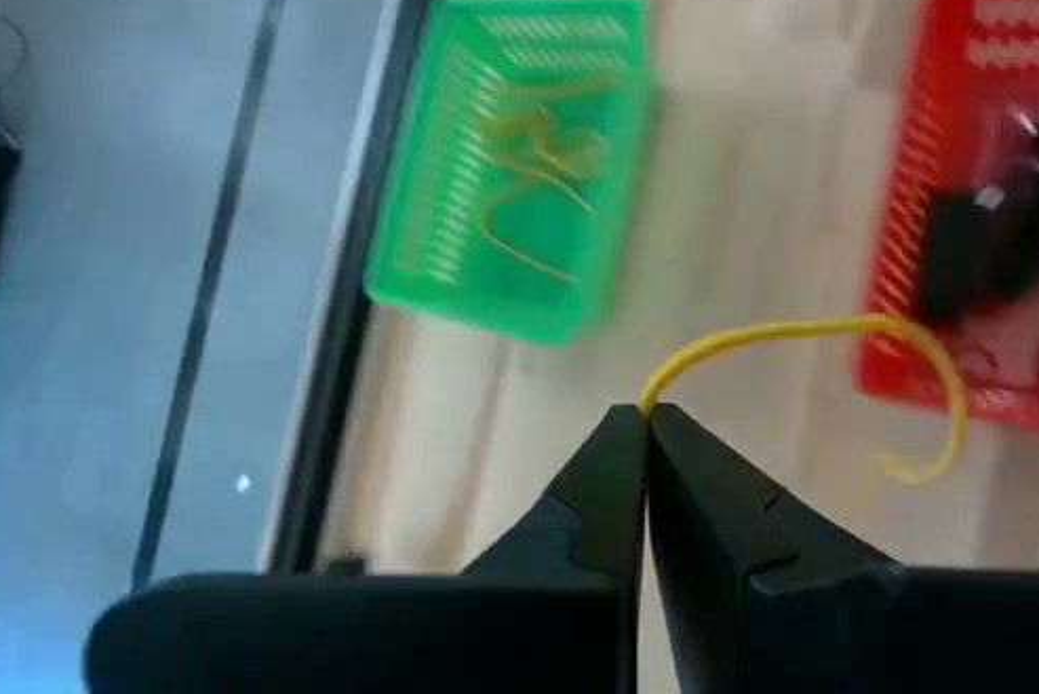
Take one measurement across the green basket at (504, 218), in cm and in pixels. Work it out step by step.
Real size ≈ 11.6 cm
Edge pixels: (401, 126), (633, 180)
Apparent size = √((633 − 401)² + (180 − 126)²) = 238 px
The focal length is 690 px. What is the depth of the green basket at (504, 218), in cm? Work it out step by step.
Distance from the camera = focal length × real size / apparent size = 690 × 11.6 / 238 = 33.6 cm
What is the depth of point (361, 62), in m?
1.640
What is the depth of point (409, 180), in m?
0.331
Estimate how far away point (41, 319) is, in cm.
211.9
